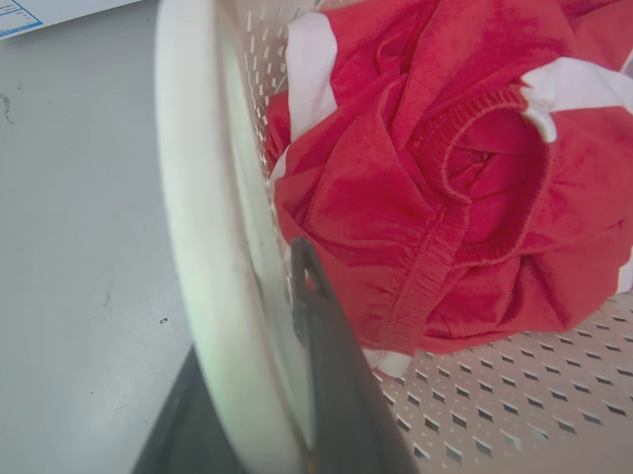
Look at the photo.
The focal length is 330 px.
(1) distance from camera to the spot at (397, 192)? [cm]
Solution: 19.4 centimeters
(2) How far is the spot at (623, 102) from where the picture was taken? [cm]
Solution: 18.4 centimeters
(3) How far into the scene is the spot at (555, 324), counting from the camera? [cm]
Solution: 21.0 centimeters
